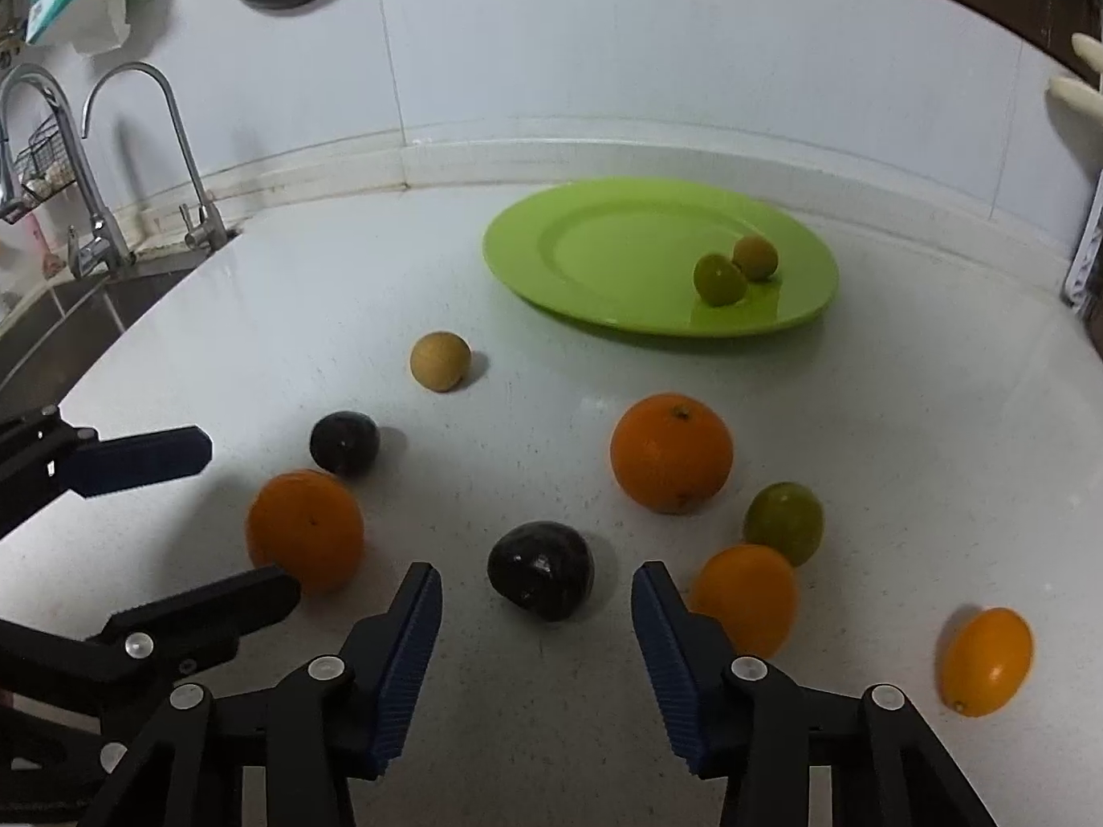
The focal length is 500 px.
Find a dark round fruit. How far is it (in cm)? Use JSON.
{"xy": [542, 569], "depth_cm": 12.8}
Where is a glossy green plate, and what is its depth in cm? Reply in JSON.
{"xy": [610, 242], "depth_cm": 29.5}
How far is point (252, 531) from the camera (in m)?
0.134
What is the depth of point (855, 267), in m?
0.281
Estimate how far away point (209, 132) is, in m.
0.425
